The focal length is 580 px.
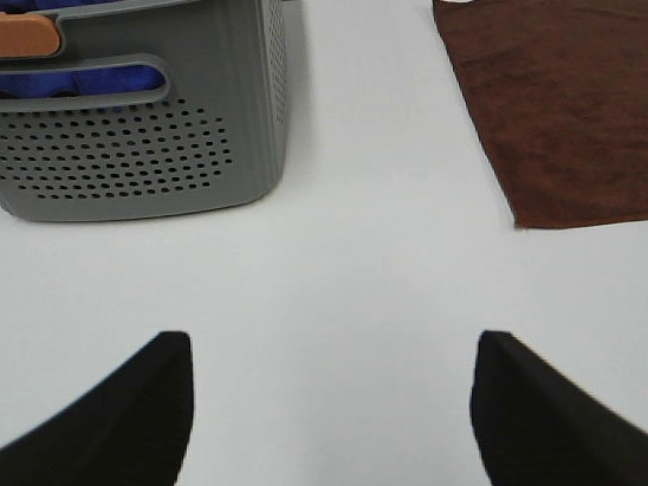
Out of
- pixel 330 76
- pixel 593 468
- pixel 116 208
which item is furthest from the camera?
pixel 330 76

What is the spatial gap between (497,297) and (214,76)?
0.250 metres

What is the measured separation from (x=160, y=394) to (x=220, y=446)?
0.287 meters

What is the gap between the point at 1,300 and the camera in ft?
1.449

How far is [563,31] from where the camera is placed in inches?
24.81

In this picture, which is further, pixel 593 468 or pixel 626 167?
pixel 626 167

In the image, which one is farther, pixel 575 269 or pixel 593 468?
pixel 575 269

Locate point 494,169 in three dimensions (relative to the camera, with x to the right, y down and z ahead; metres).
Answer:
(0.148, -0.064, 0.503)

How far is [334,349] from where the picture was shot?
1.324ft

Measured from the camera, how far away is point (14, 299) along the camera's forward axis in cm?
44.2

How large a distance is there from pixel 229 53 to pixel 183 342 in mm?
290

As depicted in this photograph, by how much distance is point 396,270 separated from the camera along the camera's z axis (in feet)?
1.452

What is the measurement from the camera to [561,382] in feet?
0.316

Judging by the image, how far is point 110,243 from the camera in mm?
473

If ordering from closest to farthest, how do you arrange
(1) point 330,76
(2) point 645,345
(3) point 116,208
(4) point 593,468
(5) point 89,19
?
(4) point 593,468 < (5) point 89,19 < (2) point 645,345 < (3) point 116,208 < (1) point 330,76

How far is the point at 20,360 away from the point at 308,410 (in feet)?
0.662

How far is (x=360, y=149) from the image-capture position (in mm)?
528

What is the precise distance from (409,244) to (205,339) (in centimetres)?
17.1

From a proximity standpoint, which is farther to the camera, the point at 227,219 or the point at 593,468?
the point at 227,219

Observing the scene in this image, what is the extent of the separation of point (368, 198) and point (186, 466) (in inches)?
9.72

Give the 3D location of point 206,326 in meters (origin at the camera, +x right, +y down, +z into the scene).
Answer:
(-0.084, 0.060, 0.419)

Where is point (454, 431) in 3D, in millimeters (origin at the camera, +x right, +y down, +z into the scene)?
(81, 116, 366)

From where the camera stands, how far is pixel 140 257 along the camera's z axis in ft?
1.515
